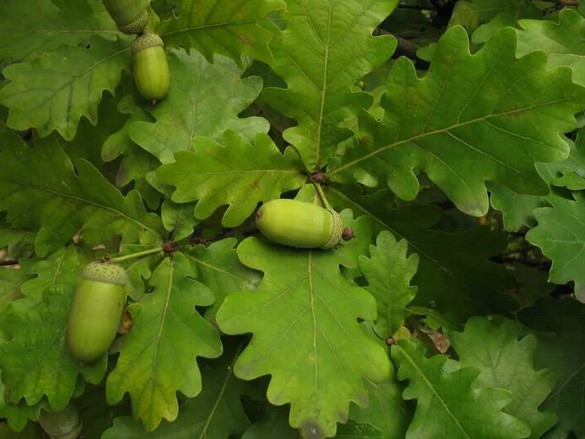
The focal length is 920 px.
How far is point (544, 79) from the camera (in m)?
0.287
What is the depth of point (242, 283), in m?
0.304
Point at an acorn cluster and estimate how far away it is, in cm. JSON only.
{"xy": [136, 25], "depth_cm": 32.1}
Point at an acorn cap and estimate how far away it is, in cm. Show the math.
Pixel: (106, 273)
Edges: (83, 269), (127, 277)
Size in the image = sqrt((127 - 83)^2 + (277 - 269)^2) = 45 px
Real size: about 1.4 cm
Depth = focal length * real size / size in the image = 920 * 1.4 / 45 = 28.6 cm
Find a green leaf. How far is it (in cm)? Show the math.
Pixel: (468, 122)
Edges: (330, 170), (583, 89)
Size in the image = sqrt((583 - 330)^2 + (170 - 89)^2) = 266 px
Real size: about 8.5 cm
Depth = focal length * real size / size in the image = 920 * 8.5 / 266 = 29.4 cm
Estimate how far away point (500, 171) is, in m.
0.295
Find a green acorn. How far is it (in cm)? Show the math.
Pixel: (96, 310)
Edges: (83, 360), (109, 263)
Size in the image = sqrt((109 - 83)^2 + (360 - 263)^2) = 100 px
Real size: about 3.2 cm
Depth = focal length * real size / size in the image = 920 * 3.2 / 100 = 29.4 cm
